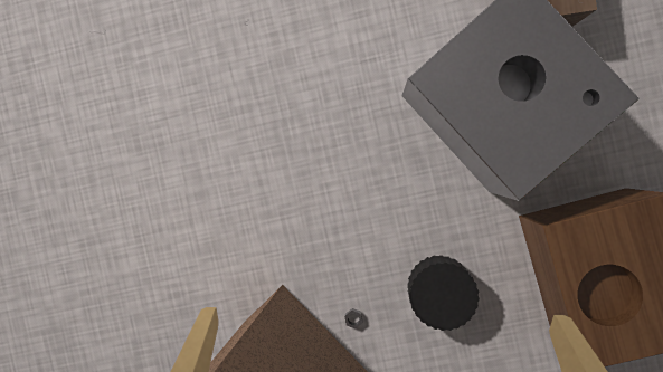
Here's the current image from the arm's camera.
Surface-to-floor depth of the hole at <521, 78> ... 1 inch
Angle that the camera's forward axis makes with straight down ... 6 degrees
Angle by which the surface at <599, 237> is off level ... 0 degrees
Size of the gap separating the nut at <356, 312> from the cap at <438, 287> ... 1 inch
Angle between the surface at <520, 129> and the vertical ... 90 degrees
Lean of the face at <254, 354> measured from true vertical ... 0 degrees
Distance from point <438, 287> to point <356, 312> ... 2 inches
